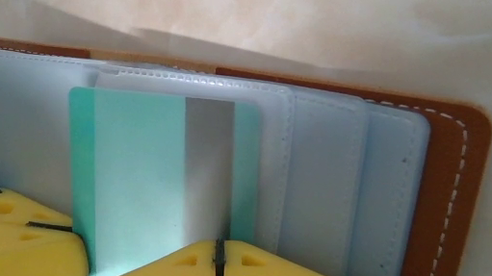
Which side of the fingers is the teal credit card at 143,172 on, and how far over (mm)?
20mm to the left

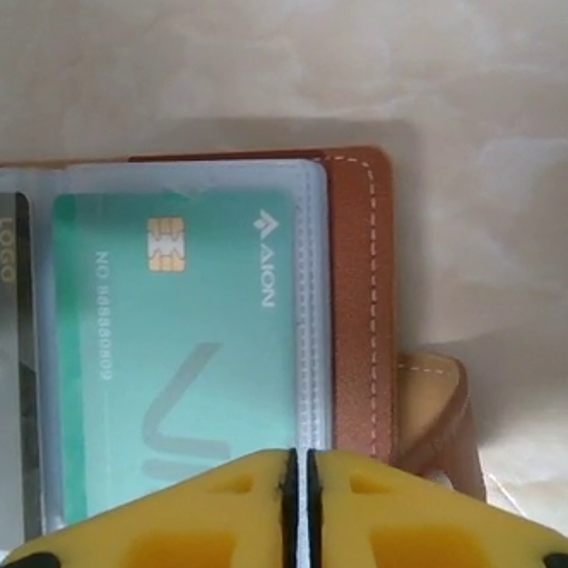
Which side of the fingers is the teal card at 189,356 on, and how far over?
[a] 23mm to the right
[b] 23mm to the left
b

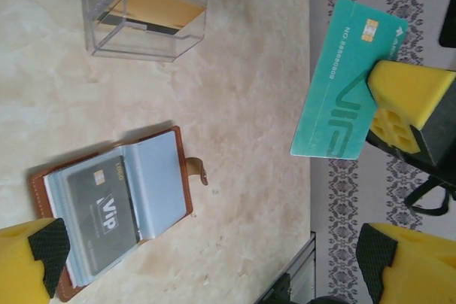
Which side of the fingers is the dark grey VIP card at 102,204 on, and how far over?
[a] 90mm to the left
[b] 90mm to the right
a

